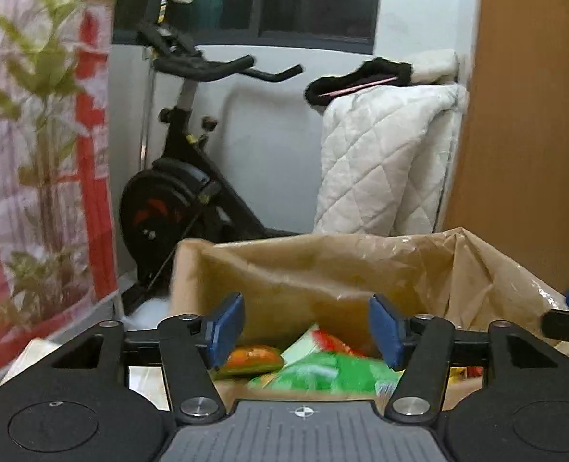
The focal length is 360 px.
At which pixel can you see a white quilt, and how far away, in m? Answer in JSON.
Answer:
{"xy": [385, 159], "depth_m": 0.724}

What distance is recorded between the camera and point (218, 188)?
114.7 centimetres

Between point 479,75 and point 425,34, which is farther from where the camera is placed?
point 425,34

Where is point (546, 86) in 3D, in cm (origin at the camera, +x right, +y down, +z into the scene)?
(44.1, -24.4, 45.3)

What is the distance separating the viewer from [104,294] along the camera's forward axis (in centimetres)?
102.2

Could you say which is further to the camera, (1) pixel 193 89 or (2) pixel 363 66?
(1) pixel 193 89

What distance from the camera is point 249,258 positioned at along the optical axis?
328 mm

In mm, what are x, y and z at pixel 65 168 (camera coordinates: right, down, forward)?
(-574, -155, 804)

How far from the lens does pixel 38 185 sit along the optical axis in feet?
2.415

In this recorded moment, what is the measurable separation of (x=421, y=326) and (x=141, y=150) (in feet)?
5.016

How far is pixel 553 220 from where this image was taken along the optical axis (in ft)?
1.725

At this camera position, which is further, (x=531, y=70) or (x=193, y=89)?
(x=193, y=89)

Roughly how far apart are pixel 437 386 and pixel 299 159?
127.7 cm

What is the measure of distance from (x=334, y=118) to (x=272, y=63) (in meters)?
0.526

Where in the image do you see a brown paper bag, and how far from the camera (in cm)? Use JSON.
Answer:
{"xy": [340, 270], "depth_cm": 34.8}

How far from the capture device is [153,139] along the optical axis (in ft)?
4.774

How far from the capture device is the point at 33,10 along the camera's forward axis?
0.551 meters

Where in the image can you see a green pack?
(331, 374)

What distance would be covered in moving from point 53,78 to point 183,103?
0.478 meters

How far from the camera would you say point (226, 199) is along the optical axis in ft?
3.790

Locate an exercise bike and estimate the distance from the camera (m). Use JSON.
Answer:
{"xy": [178, 198], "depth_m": 1.177}
